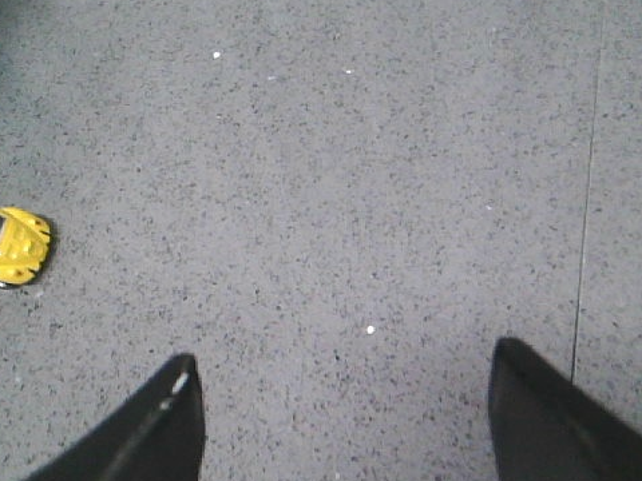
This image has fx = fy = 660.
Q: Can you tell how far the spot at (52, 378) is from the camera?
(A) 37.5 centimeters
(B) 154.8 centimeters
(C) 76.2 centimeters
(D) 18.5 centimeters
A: (A) 37.5 centimeters
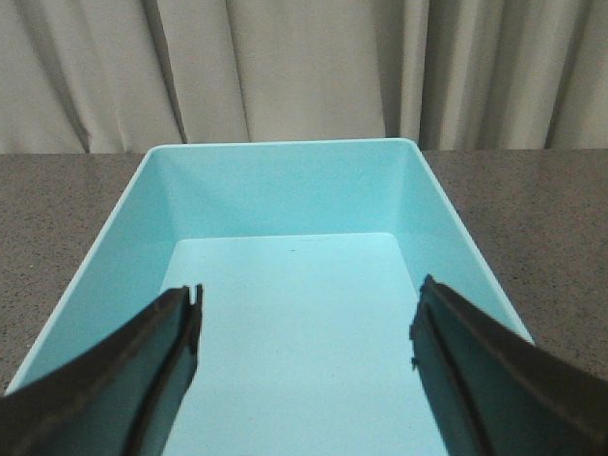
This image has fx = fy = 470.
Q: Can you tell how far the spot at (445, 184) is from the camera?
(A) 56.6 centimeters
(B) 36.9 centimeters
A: (A) 56.6 centimeters
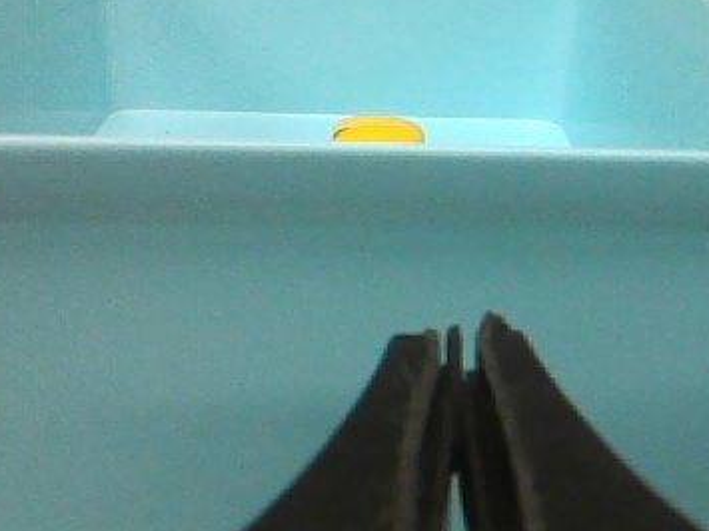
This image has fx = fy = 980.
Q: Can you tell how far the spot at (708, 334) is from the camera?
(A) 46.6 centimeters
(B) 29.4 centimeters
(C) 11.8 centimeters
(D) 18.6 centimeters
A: (D) 18.6 centimeters
